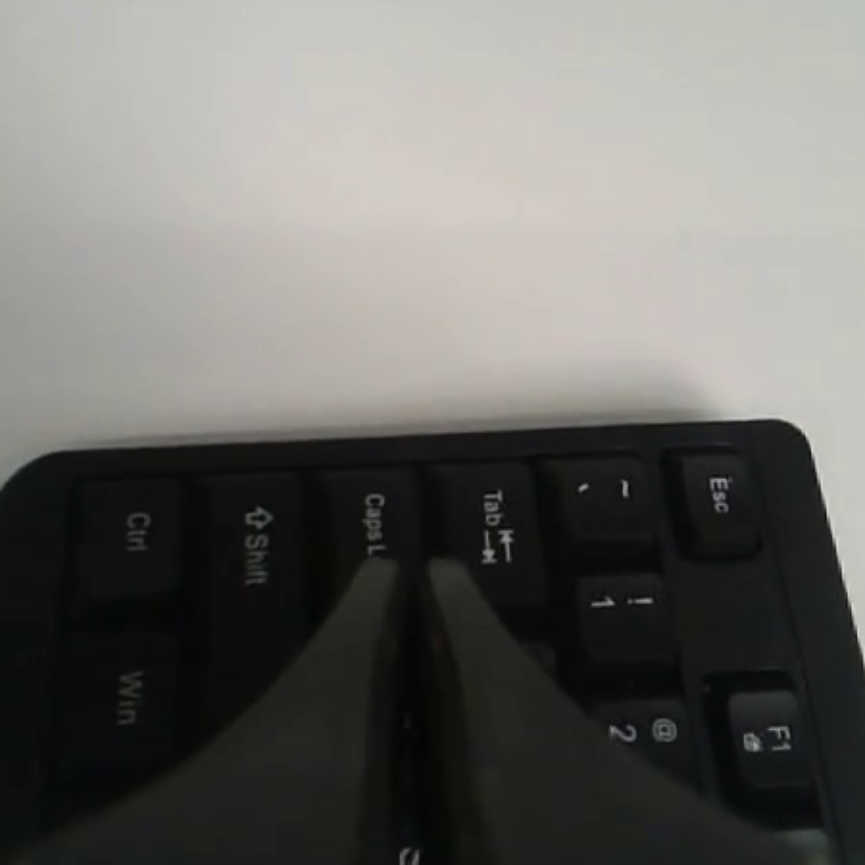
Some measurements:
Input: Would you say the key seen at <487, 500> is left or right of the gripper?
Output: Right.
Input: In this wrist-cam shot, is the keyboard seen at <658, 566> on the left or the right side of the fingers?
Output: Right.
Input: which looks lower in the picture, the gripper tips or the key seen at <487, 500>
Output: The gripper tips.
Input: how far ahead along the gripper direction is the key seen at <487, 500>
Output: 3.7 cm.
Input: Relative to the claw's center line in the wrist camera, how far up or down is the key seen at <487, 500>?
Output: 0.7 cm up.
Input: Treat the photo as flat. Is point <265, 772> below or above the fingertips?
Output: Below.
